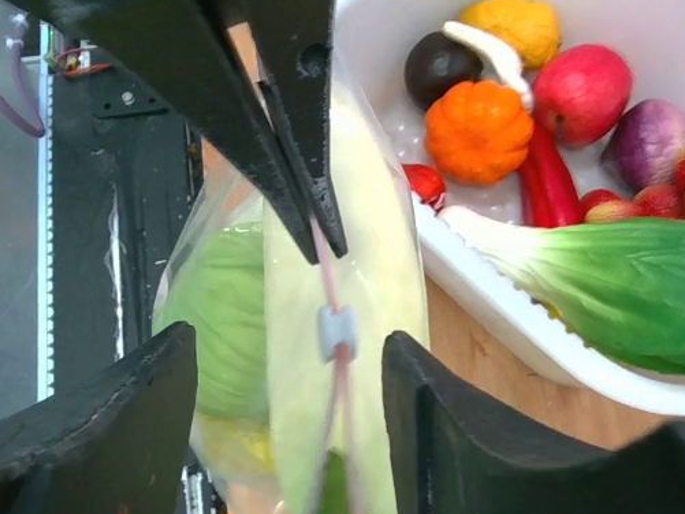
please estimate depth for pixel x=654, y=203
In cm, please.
In this image, the depth of pixel x=654, y=203 is roughly 43.6 centimeters.
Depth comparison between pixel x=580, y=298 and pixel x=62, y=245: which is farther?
Between pixel x=580, y=298 and pixel x=62, y=245, the object deeper in the scene is pixel x=62, y=245.
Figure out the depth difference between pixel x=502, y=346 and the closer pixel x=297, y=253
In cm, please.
The depth of pixel x=502, y=346 exceeds that of pixel x=297, y=253 by 27.1 centimeters.
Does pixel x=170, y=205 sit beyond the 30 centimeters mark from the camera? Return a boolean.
true
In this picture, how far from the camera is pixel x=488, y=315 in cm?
Pixel x=488, y=315 lies at roughly 40.1 centimeters from the camera.
